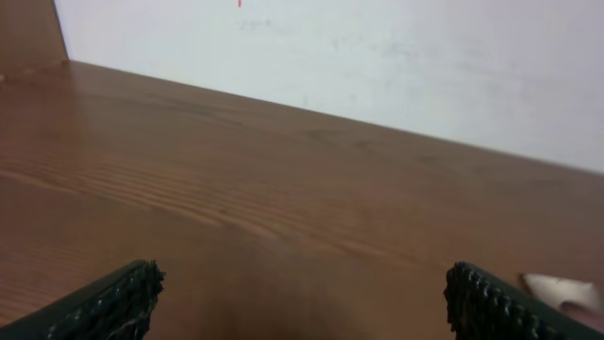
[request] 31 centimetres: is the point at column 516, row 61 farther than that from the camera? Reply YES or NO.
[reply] YES
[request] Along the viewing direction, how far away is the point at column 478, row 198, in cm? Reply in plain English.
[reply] Looking through the camera, the point at column 478, row 198 is about 44.1 centimetres away.
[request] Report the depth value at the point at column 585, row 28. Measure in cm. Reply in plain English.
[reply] The point at column 585, row 28 sits 47.6 centimetres from the camera.
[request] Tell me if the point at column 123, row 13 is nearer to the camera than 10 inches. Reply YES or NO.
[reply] NO
